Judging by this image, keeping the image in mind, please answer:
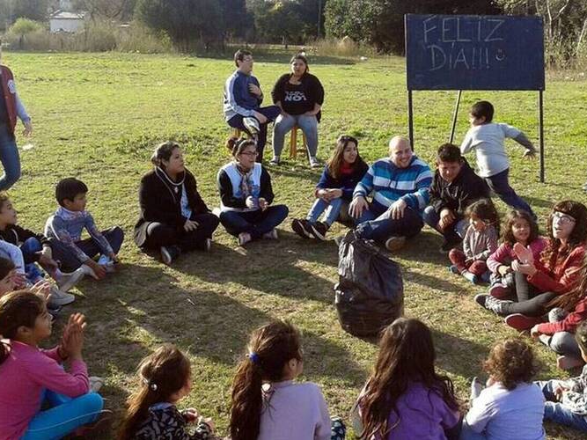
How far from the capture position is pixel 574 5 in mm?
24039

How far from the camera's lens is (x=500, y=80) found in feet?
27.3

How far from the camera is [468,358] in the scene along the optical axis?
14.4 ft

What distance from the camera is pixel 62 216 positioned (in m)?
5.74

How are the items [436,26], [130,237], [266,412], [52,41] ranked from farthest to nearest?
1. [52,41]
2. [436,26]
3. [130,237]
4. [266,412]

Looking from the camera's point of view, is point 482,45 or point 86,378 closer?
point 86,378

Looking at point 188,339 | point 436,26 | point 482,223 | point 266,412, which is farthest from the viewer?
point 436,26

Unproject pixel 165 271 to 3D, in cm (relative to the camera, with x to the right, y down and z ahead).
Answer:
(-113, 45, 596)

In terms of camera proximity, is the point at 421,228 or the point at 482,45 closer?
the point at 421,228

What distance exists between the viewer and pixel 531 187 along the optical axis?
836 cm

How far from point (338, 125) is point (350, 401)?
902 centimetres

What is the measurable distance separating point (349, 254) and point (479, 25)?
486 cm

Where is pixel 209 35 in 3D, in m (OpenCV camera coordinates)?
(-4.62, -10.08, 37.04)

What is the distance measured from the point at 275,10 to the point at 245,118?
37156mm

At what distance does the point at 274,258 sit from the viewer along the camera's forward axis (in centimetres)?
627

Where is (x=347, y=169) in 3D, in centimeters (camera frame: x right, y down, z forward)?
(55, -52, 691)

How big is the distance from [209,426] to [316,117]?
672 centimetres

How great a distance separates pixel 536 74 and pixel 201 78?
50.3 feet

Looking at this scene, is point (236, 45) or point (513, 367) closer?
point (513, 367)

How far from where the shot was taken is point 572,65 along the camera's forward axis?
20.9 m

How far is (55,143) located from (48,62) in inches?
708

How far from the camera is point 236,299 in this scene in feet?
17.6

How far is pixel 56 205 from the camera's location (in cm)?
776
